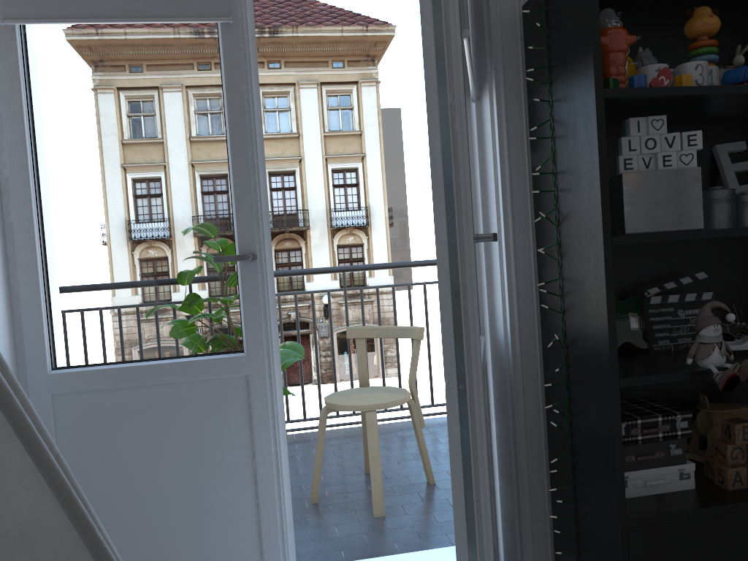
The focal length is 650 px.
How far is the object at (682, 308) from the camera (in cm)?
167.5
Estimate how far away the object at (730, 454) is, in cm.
154.7
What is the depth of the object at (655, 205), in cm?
148.4
